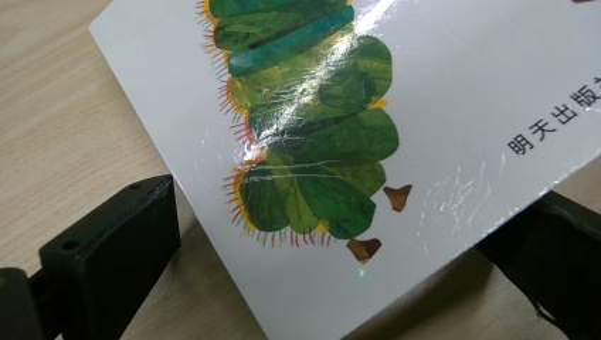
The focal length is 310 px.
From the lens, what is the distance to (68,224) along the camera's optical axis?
102mm

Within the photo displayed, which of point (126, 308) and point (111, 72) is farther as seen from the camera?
point (111, 72)

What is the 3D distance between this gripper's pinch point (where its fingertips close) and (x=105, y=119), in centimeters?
8.7

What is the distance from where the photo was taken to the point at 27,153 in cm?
11.2

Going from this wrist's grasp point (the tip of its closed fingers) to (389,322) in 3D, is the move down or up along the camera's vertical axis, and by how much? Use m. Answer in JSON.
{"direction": "down", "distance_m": 0.038}

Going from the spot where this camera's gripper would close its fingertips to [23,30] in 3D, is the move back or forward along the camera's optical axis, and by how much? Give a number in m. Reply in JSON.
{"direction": "forward", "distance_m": 0.018}

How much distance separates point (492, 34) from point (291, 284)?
2.97 inches

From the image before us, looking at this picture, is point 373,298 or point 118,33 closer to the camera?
point 373,298

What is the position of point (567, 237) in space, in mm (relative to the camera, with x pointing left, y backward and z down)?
(-56, -64, 14)

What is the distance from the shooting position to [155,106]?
87 millimetres

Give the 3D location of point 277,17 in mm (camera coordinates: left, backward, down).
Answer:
(7, -85, -42)

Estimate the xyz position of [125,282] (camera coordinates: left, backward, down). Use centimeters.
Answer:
(3.8, -6.6, 2.4)

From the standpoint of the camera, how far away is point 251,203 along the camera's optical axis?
77 millimetres

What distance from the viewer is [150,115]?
8.7cm

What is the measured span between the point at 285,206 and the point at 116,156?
0.073 metres

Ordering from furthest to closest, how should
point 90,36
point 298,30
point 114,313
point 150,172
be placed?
point 90,36
point 150,172
point 298,30
point 114,313

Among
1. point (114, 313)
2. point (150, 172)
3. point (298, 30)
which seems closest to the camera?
point (114, 313)

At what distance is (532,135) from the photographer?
67mm

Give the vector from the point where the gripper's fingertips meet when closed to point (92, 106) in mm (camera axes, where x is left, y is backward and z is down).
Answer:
(90, -4, -32)

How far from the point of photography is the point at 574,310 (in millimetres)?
66

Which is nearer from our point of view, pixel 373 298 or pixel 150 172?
pixel 373 298

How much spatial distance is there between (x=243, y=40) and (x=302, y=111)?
28 mm

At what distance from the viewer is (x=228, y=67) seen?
8.4 cm

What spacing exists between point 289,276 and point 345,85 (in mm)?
48

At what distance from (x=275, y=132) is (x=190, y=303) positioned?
2.33 inches

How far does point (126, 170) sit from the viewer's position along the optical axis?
4.26 inches
